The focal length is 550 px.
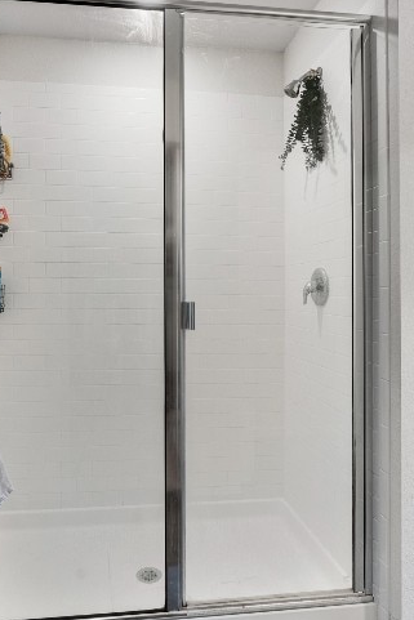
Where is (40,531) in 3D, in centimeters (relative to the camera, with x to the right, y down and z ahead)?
(-61, 81, 205)

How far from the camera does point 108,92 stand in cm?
193

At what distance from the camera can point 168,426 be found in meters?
1.99

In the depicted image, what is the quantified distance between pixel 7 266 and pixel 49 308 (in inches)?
8.7

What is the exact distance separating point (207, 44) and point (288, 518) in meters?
1.74

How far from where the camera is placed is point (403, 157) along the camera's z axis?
183cm

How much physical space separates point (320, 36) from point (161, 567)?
1978mm

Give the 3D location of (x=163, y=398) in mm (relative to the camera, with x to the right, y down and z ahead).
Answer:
(-159, 314, 1985)

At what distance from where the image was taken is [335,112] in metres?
2.05

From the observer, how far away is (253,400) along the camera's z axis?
80.9 inches

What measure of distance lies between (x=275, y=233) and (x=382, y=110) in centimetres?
55

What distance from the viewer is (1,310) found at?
2.01 meters

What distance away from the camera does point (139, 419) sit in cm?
203

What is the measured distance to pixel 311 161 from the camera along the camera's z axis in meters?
2.06

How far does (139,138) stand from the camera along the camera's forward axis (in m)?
1.93

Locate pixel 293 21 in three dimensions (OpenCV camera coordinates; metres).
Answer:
(0.31, -1.04, 1.95)

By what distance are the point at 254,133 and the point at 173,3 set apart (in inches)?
20.6

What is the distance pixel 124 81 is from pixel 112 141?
0.71 ft
